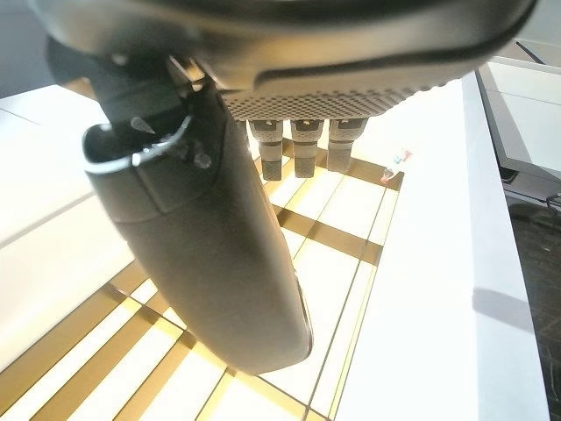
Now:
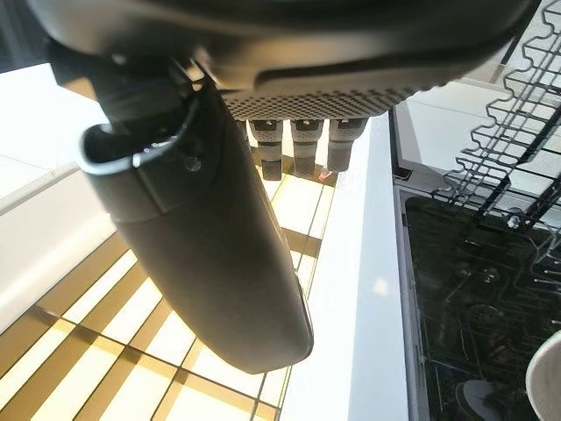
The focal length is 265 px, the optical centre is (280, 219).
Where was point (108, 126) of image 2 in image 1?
on the gripper
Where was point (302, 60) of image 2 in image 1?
on the gripper
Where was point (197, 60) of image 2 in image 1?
on the gripper
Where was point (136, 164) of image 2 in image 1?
on the gripper
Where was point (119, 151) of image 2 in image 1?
on the gripper
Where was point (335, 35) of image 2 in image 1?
on the gripper
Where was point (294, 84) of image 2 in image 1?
on the gripper
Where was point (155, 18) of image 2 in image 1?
on the gripper
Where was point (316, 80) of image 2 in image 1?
on the gripper
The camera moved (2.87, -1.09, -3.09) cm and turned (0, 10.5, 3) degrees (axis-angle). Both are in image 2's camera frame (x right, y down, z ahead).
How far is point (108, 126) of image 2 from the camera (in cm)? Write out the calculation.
In image 1: it moves with the camera, so can't triangulate
Depth by eye ≈ 5.4 cm
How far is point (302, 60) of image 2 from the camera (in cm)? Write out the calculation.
In image 1: it moves with the camera, so can't triangulate
Depth by eye ≈ 5.2 cm
